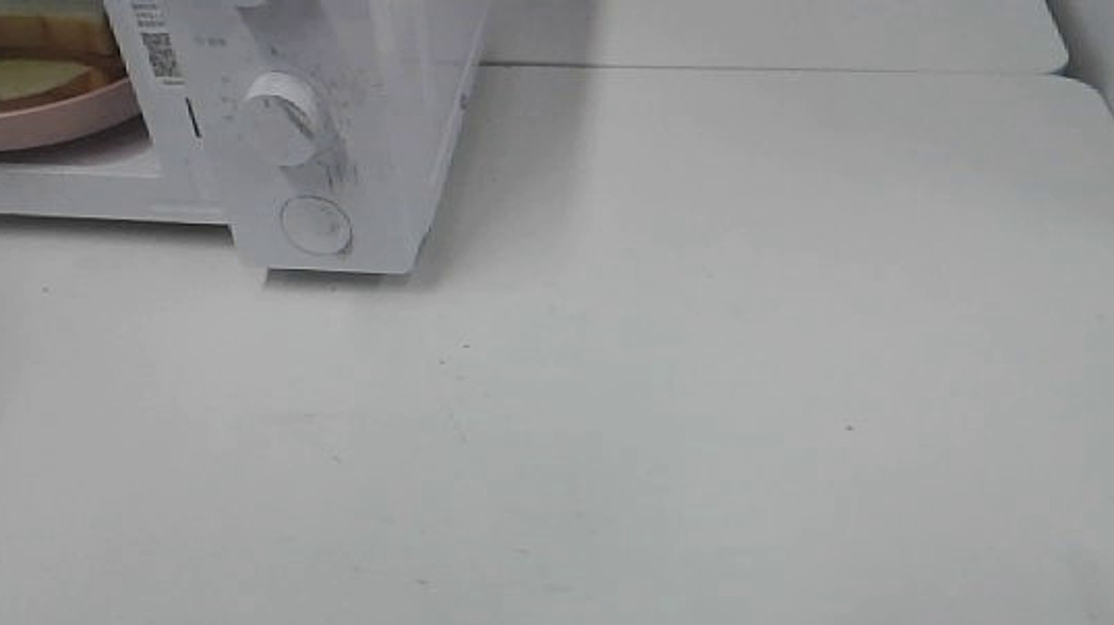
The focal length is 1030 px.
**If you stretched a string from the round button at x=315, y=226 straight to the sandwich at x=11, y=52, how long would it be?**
22.0 cm

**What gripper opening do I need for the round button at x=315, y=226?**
3.5 cm

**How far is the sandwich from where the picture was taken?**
58.1 cm

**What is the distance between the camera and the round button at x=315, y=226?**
52.0 cm

